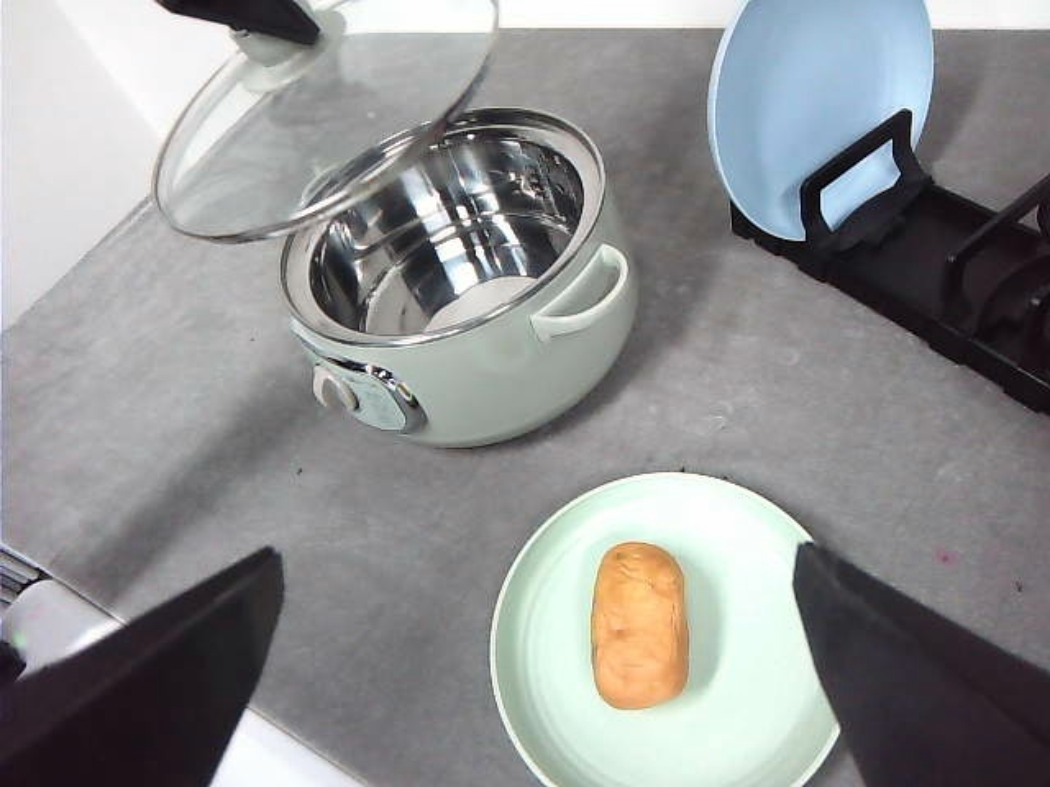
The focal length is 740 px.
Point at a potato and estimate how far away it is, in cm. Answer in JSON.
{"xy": [640, 630], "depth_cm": 39.2}
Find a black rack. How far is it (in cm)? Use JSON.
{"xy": [945, 266], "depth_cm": 45.9}
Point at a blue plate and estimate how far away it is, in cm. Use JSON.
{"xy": [811, 72], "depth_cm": 53.6}
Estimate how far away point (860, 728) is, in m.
0.103
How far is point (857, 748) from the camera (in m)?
0.105
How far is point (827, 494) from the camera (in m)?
0.461
